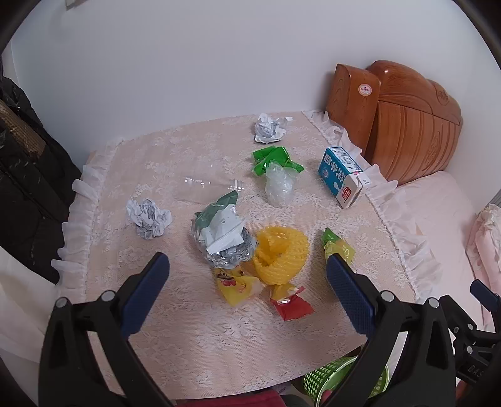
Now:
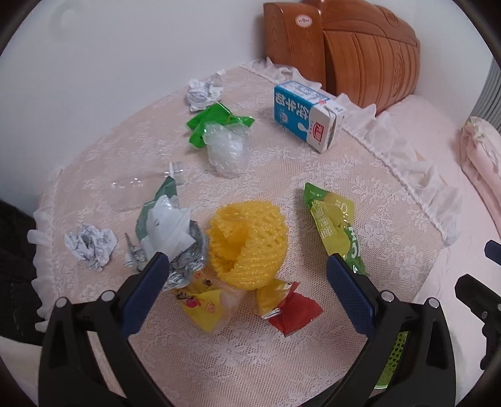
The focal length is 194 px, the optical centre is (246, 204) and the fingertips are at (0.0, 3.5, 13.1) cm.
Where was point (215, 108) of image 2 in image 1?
[279, 150]
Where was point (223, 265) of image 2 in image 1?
[261, 263]
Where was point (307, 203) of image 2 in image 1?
[323, 241]
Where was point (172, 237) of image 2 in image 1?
[229, 234]
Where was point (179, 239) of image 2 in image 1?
[234, 237]
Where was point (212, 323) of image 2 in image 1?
[239, 299]
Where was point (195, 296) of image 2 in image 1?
[234, 278]
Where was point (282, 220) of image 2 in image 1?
[308, 245]
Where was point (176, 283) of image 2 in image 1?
[224, 265]
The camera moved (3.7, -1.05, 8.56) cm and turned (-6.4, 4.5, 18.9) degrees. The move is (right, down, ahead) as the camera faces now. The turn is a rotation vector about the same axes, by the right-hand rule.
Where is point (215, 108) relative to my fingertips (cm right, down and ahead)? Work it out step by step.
In image 1: (279, 150)
Lens distortion: too large to triangulate
Depth ~ 24.9 cm
Right of the camera ~ -4.5 cm
Down from the camera ~ -13.7 cm
From the fingertips = (right, down, depth) - fingertips = (-4.5, -13.7, 24.9) - (0.0, 3.5, 13.1) = (-4.5, -17.2, 11.8) cm
Between the fingers? no
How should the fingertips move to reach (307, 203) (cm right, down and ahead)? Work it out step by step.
In image 1: (323, 241)
Lens distortion: small
Without the rotation = (323, 241) rotated by (6.4, -4.5, -18.9) degrees = (310, 195)
Shift in y = 195 - 203 = -8 px, too small to triangulate
Depth ~ 20.1 cm
Right of the camera ~ 6.5 cm
Down from the camera ~ -0.1 cm
From the fingertips = (right, down, depth) - fingertips = (6.5, -0.1, 20.1) - (0.0, 3.5, 13.1) = (6.5, -3.6, 7.0) cm
Between the fingers? no
